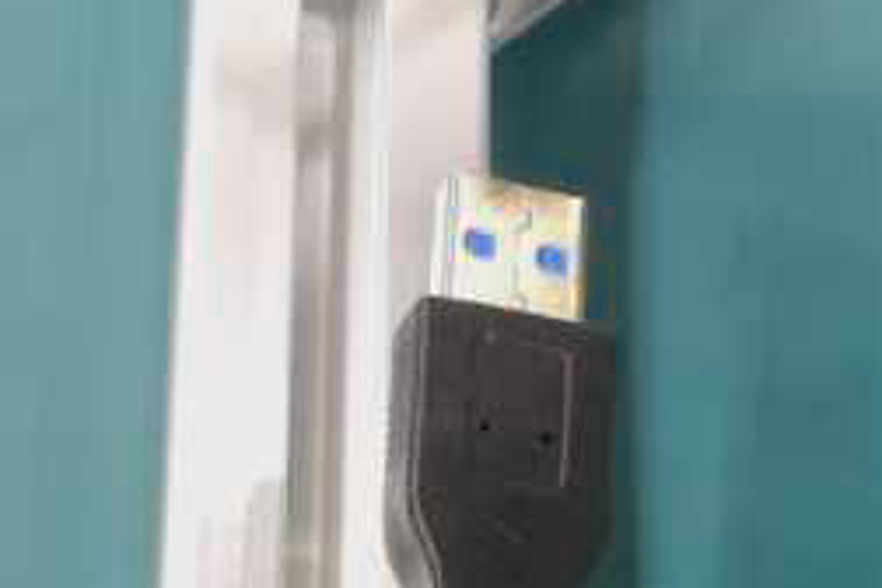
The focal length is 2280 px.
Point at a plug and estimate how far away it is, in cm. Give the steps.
Location: (509, 442)
Edges: (391, 473), (612, 482)
Span in the image = sqrt((612 - 391)**2 + (482 - 473)**2) = 221 px
Physical span ~ 1.6 cm
Distance = focal length * physical span / span in the image = 2280 * 1.6 / 221 = 16.5 cm
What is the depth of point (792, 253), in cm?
25.0
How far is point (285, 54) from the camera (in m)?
0.217
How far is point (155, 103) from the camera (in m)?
0.245
